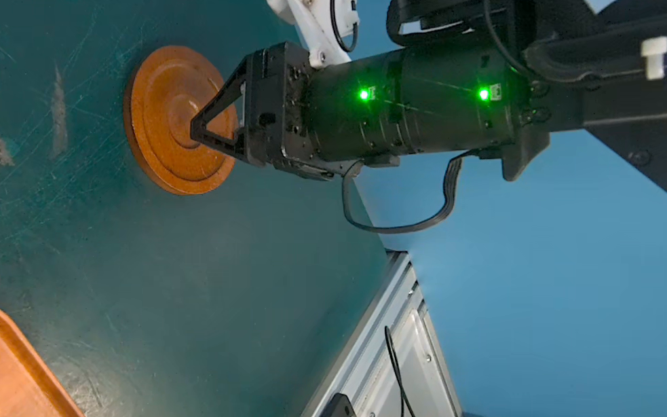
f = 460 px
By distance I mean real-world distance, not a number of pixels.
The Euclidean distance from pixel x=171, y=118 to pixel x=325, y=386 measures 30 centimeters.
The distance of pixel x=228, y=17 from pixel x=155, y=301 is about 24 centimeters.
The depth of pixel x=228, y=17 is 40 centimeters.
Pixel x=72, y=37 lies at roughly 27 centimeters from the camera.
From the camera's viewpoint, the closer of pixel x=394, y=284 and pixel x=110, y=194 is pixel x=110, y=194.
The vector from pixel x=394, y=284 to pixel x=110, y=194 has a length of 39 centimeters.
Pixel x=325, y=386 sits 48 centimeters from the camera.
